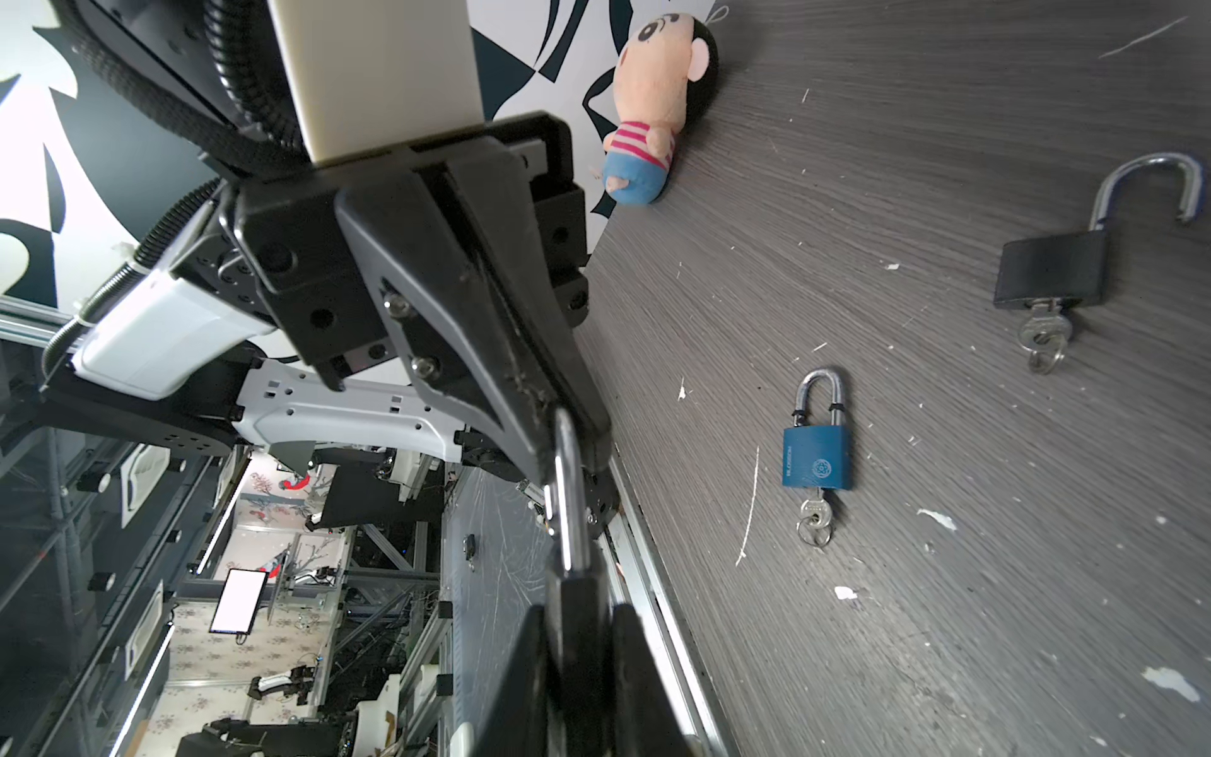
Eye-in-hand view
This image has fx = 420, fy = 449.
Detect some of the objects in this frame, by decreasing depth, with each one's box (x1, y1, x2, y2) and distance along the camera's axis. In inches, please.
- plush doll: [603, 13, 718, 204]; 16.6 in
- silver key: [797, 488, 833, 547]; 9.9 in
- blue padlock: [783, 368, 850, 490]; 9.8 in
- silver key: [1018, 300, 1073, 373]; 7.3 in

